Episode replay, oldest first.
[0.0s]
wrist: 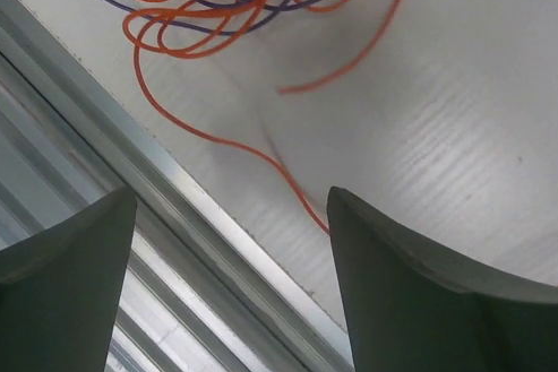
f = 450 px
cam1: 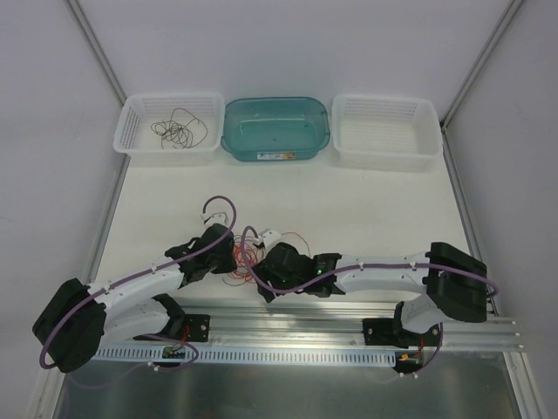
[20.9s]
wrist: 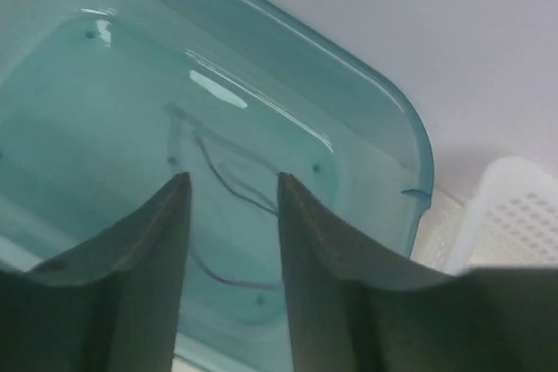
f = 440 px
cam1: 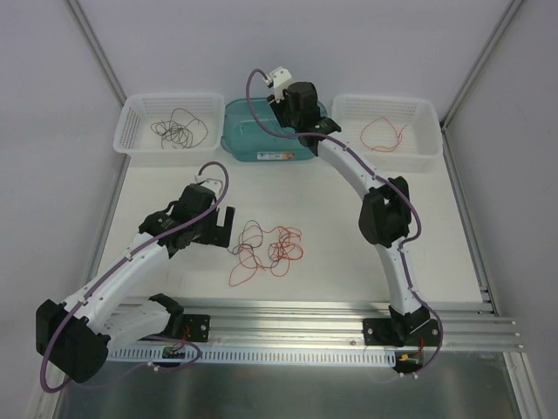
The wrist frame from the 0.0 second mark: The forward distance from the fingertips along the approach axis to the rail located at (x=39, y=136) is 6 cm.
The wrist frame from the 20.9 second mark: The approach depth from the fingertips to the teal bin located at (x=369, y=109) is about 18 cm.
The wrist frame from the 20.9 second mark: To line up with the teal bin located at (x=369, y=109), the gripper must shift right.
